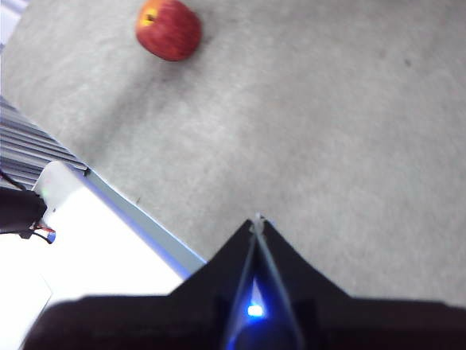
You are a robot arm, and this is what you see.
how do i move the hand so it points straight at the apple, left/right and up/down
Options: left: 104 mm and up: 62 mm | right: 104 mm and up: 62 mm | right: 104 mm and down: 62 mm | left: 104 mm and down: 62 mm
left: 104 mm and up: 62 mm
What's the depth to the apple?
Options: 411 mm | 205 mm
411 mm
